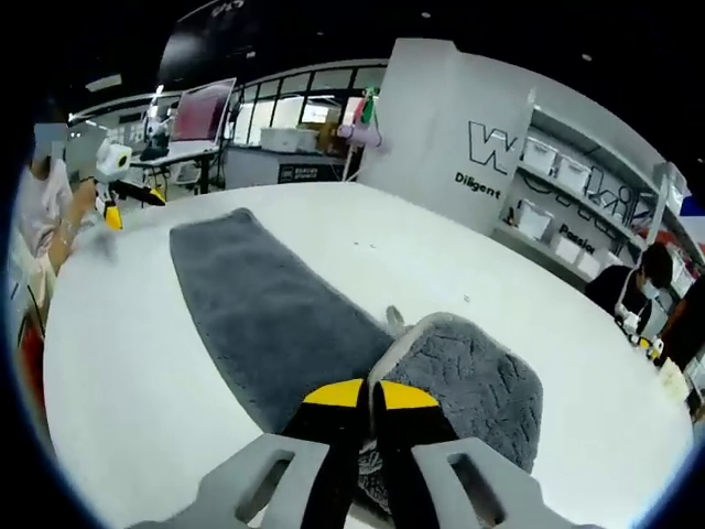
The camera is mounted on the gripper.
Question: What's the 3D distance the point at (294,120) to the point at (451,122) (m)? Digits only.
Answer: 3.17

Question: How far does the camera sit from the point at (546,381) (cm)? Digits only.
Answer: 23

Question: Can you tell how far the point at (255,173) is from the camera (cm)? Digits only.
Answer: 211

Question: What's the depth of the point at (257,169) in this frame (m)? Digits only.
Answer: 2.06

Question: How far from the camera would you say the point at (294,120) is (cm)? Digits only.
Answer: 369

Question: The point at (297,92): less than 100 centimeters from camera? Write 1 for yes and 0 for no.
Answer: 0

